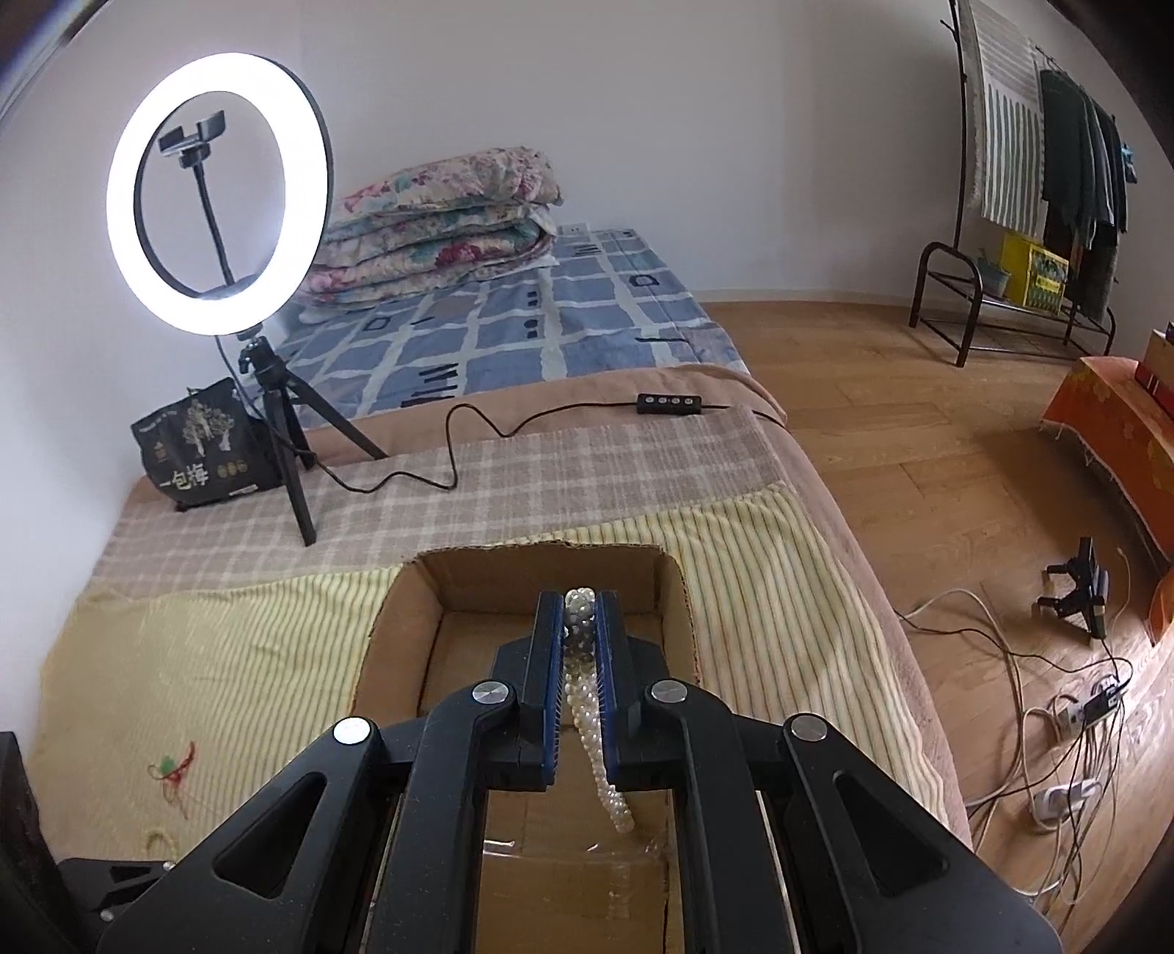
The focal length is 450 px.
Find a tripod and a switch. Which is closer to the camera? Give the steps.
Tripod: at (283, 434), depth ≈ 36.2 cm
Switch: at (668, 404), depth ≈ 46.1 cm
Compare the depths: 36.2 < 46.1
Closer to the camera: tripod
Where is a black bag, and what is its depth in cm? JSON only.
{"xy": [202, 448], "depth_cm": 41.3}
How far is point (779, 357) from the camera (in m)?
1.18
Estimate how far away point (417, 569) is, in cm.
27.3
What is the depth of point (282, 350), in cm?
91.5
